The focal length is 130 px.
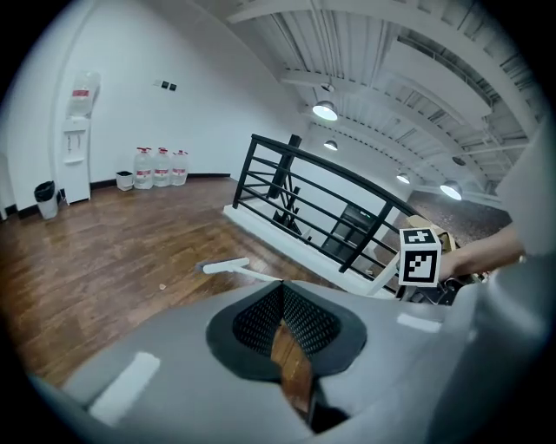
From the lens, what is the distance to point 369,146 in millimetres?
4448

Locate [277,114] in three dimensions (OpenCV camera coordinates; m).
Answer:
(-0.025, -2.862, 3.015)

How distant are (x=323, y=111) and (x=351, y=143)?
3804 millimetres

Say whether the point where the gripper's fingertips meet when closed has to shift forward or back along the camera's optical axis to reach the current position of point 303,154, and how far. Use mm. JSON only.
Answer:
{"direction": "forward", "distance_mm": 943}

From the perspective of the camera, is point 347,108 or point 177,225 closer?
point 177,225

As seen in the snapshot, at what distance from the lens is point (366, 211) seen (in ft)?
3.25

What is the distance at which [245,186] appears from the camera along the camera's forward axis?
1453 millimetres

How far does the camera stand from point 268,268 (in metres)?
1.07

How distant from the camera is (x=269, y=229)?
141.5 cm

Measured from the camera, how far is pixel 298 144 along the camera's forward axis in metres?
2.06

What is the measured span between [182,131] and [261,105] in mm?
1879

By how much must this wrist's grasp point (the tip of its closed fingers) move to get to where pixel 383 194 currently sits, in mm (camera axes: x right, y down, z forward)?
(836, -248, 773)

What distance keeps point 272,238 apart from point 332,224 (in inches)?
196.42

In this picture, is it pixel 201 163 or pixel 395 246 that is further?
pixel 395 246

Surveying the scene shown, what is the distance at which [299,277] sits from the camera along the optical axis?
1.11 metres

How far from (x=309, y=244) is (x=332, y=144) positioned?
4.30 m

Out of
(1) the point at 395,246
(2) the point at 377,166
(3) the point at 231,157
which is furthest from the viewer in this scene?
(2) the point at 377,166

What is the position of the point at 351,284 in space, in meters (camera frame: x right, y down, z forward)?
(0.732, 0.658, 1.141)

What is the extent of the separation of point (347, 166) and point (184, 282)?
242.27 inches

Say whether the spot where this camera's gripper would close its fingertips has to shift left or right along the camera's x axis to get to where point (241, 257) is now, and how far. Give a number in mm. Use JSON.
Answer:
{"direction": "left", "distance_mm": 324}

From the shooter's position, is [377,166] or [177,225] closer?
[177,225]

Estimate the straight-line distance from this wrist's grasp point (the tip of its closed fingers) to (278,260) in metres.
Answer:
1.14

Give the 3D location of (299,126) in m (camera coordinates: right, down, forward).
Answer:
(0.784, -3.511, 4.327)

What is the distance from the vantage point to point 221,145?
226.3 centimetres

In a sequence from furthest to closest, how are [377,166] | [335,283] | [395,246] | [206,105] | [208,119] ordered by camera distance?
[377,166] → [395,246] → [208,119] → [206,105] → [335,283]

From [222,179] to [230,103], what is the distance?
4.971 feet

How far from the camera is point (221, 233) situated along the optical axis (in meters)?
1.20
